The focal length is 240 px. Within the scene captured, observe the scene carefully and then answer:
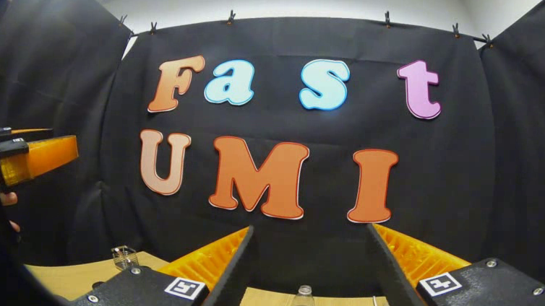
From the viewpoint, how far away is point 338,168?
2.208 ft

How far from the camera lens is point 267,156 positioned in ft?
2.352

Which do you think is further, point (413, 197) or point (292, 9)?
point (292, 9)

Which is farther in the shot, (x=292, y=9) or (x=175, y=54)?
(x=292, y=9)

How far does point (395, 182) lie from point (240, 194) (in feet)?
1.586

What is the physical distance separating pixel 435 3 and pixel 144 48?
246.6cm

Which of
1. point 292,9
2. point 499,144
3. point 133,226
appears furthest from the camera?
point 292,9

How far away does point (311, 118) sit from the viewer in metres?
0.716

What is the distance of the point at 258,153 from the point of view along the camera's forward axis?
2.383 feet

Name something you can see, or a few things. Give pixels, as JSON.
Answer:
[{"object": "small glass container", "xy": [123, 257]}]

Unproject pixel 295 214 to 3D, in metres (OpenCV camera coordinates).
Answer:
(0.063, 0.213, 0.674)

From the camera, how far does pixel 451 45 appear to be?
68.4cm

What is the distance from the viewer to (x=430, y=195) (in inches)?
23.95

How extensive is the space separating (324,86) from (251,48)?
353 mm

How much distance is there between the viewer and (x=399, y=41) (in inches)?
28.65

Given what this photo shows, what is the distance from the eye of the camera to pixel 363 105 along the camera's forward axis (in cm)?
69.1

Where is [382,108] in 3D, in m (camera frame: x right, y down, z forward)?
(0.358, -0.160, 0.677)

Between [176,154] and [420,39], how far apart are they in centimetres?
112.0
